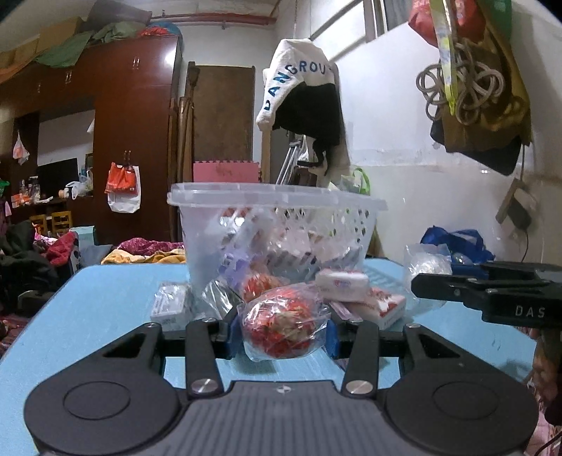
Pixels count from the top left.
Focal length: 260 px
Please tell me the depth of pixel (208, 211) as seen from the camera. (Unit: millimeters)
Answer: Close to 249 millimeters.
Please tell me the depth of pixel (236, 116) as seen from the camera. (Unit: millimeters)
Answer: Close to 2610 millimeters.
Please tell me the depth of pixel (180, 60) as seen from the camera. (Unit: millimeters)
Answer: Close to 2085 millimeters.
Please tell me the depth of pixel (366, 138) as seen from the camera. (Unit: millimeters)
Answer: Close to 1134 millimeters.
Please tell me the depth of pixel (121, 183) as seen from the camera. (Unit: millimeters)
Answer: Close to 1943 millimeters.
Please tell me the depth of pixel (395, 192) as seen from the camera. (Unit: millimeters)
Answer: Close to 984 millimeters.
